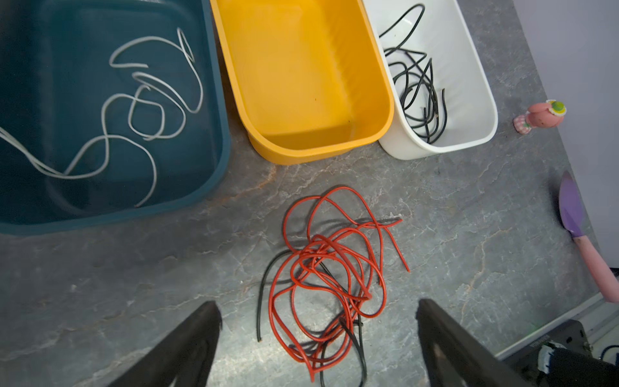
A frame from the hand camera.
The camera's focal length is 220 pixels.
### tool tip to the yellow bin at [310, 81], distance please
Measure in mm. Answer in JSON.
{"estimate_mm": 264}

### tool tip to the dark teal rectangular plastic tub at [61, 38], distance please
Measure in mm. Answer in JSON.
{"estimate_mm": 325}

